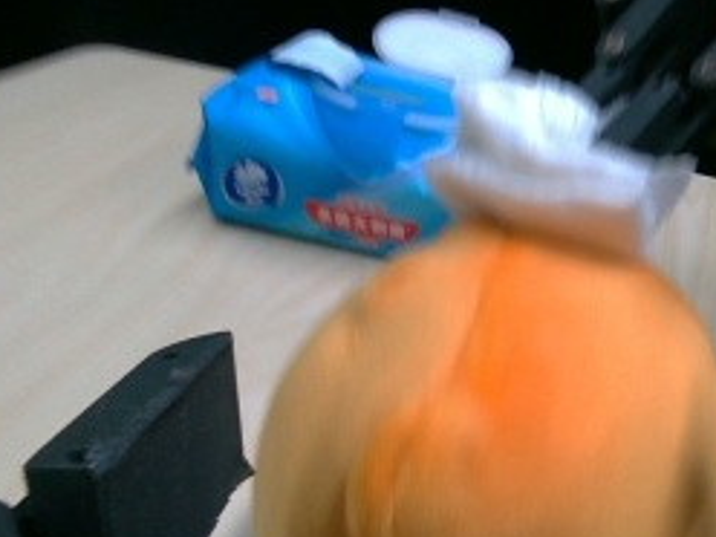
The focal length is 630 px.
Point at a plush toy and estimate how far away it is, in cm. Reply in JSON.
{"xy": [506, 518], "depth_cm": 9.8}
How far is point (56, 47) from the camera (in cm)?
113.5
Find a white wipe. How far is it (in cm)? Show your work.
Position in the image: (529, 171)
Opposite edges: (461, 127), (667, 210)
Size in pixels = √((667 − 461)² + (210 − 127)²) = 222 px
Actual size ≈ 4.6 cm
Distance from the camera = focal length × actual size ÷ size in pixels = 630 × 4.6 ÷ 222 = 13.1 cm
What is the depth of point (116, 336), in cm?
27.8
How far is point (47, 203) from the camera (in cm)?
35.7
